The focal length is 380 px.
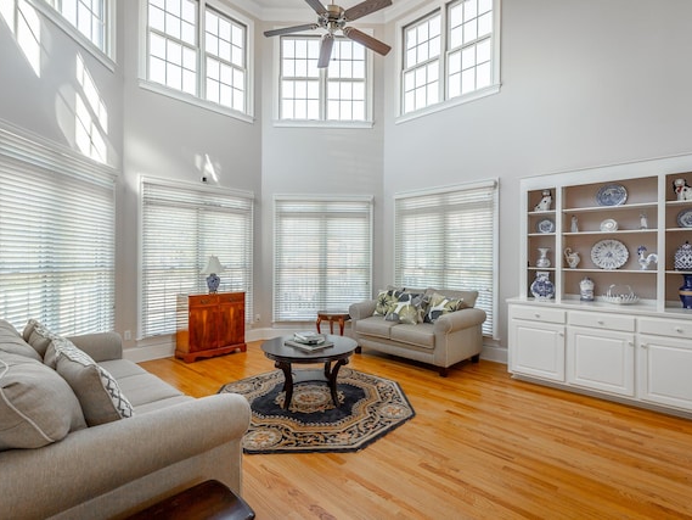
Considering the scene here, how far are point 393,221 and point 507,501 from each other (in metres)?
4.20

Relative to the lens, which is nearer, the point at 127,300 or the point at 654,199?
the point at 654,199

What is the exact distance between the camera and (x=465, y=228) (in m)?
5.00

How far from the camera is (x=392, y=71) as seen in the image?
19.0 ft

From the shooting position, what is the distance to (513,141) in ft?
15.0

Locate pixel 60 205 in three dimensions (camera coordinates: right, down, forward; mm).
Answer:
(-2632, -505, 3462)

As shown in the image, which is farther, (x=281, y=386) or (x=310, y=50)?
(x=310, y=50)

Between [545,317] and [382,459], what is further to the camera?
[545,317]

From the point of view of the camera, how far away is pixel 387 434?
2.78 metres

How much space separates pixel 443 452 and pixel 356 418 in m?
0.76

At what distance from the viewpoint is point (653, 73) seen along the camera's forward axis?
11.9 ft

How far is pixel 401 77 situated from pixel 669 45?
321 cm

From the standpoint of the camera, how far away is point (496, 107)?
15.5 feet

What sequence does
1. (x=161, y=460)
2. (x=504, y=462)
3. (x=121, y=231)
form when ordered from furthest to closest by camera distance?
(x=121, y=231), (x=504, y=462), (x=161, y=460)

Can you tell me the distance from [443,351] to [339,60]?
475 centimetres

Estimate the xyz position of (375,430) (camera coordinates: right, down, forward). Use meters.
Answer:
(0.22, 1.28, 2.83)

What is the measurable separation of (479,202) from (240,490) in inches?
167

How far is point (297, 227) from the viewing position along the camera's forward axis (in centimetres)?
585

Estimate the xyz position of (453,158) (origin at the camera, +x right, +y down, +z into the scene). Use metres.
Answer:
(1.46, -1.38, 5.12)

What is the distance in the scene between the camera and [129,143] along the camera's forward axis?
4.49 meters

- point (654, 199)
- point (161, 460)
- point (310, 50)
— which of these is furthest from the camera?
point (310, 50)

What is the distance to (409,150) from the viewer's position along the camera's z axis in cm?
559

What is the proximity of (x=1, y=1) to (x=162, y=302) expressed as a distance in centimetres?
321
